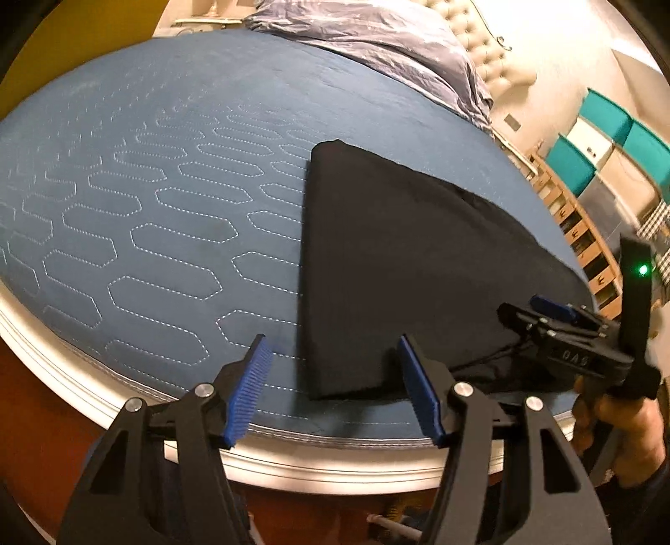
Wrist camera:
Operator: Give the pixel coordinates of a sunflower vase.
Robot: I can't see the sunflower vase here.
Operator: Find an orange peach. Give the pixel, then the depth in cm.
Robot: I can't see the orange peach here.
Operator: How far away from the viewer does the spot at pixel (360, 445) sit (cm)?
Robot: About 11.2 cm from the camera.
Operator: What distance is the spot at pixel (129, 329) from the camera at (cm)?
Robot: Estimated at 9.4 cm.
Operator: At which pixel can you see a blue quilted mattress, and how far away, in cm?
Robot: (147, 201), 13.4 cm
